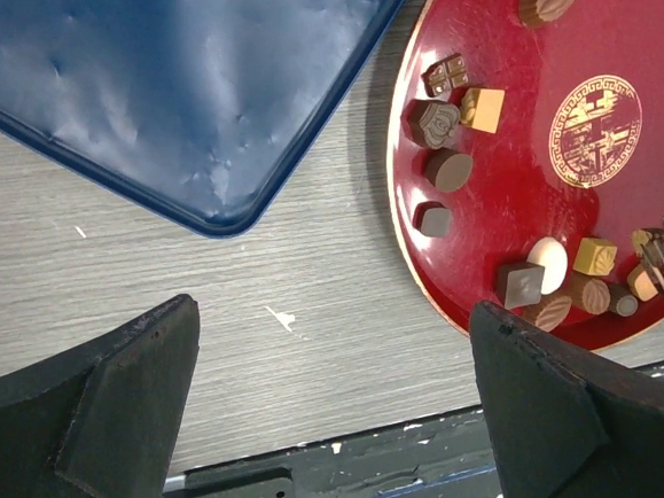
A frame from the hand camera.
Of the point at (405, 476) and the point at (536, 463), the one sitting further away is the point at (405, 476).
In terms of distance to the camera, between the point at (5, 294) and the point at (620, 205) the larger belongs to the point at (620, 205).
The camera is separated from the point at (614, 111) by 30.9 cm.
